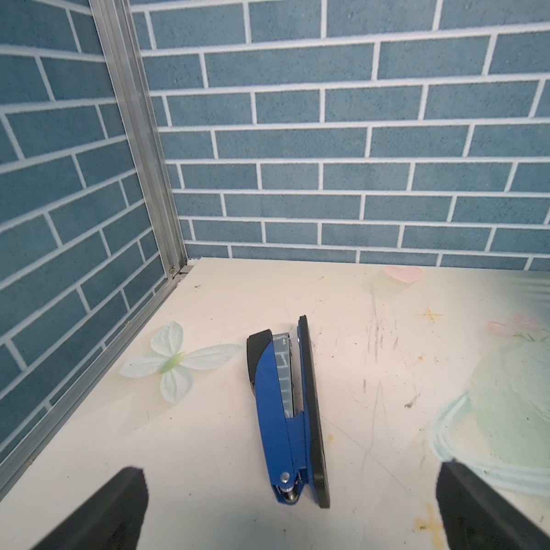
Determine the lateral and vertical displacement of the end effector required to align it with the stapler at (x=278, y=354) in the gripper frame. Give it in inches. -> Left 0.5in, down 3.2in.
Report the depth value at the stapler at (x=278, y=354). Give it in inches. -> 10.9in.
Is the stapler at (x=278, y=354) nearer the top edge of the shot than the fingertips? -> Yes.
